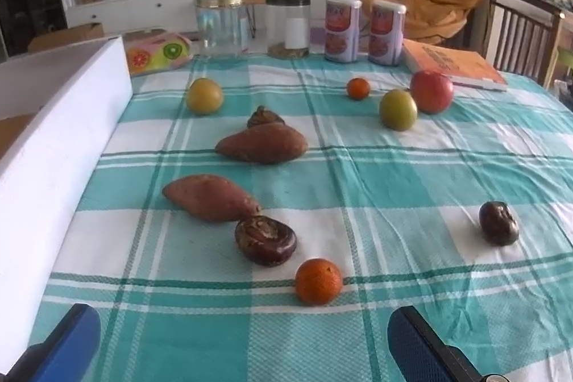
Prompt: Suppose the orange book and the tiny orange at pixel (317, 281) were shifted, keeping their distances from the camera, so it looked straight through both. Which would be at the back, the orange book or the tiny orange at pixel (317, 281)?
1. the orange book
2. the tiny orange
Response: 1

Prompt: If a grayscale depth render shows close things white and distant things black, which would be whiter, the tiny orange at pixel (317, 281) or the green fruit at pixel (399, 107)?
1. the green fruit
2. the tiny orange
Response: 2

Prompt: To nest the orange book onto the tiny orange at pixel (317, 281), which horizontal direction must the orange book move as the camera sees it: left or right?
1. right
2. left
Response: 2

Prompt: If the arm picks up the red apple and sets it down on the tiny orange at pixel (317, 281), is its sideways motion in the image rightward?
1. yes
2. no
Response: 2

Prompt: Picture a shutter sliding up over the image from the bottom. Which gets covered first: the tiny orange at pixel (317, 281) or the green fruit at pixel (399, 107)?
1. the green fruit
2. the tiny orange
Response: 2

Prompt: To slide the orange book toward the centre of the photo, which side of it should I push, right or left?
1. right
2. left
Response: 1

